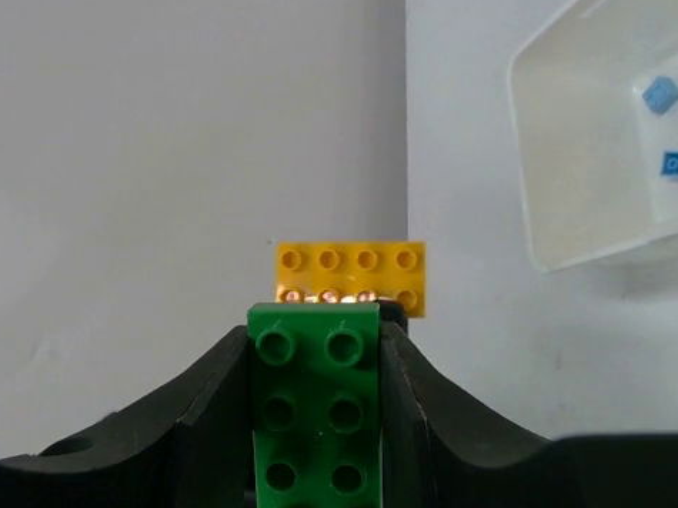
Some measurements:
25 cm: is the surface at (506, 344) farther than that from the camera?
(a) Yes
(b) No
a
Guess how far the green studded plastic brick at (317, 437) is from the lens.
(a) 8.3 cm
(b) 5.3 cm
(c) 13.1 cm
c
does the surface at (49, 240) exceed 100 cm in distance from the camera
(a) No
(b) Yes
a
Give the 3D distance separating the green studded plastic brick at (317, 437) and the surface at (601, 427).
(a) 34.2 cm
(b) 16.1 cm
a
